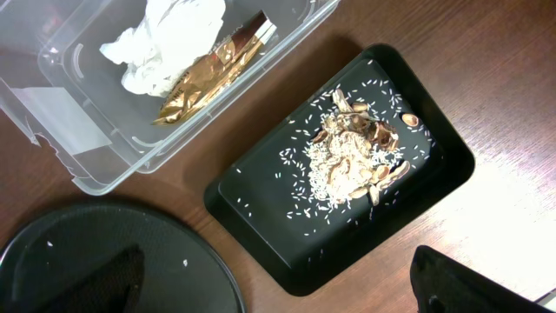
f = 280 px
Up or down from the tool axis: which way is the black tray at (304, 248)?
Down.
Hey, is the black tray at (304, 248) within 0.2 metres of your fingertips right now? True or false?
False.
